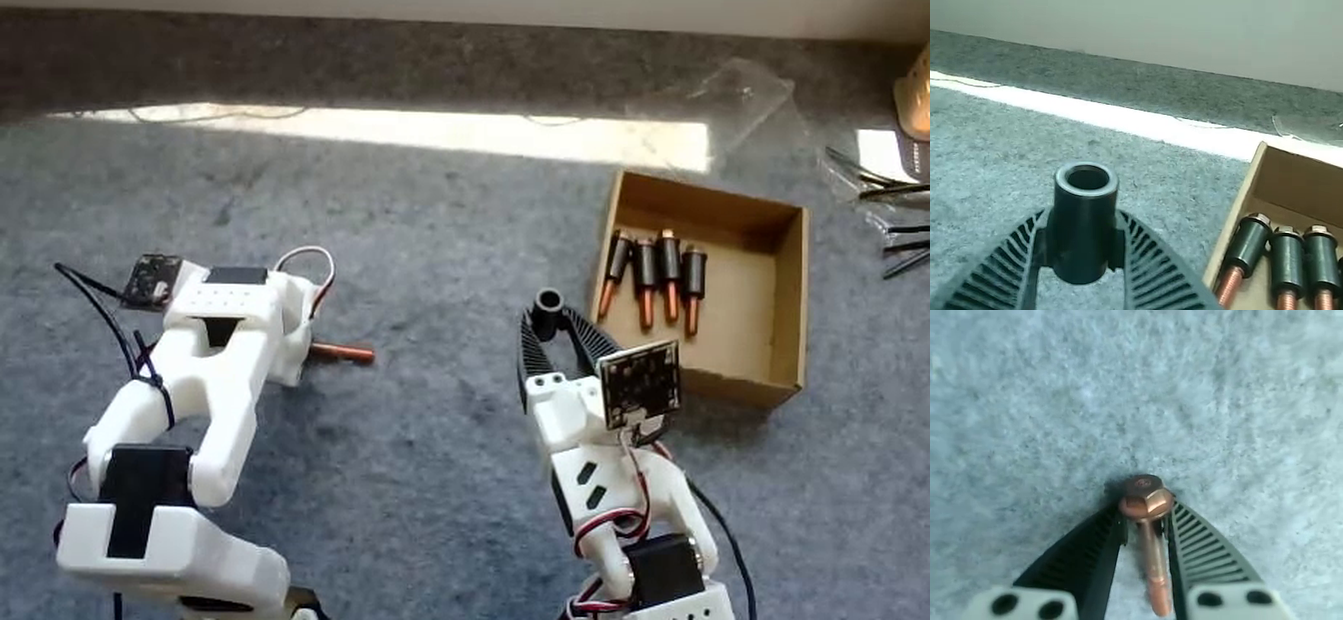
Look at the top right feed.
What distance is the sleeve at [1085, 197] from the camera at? approximately 10.8 cm
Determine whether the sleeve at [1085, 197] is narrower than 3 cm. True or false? true
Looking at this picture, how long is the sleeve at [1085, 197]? approximately 3.9 cm
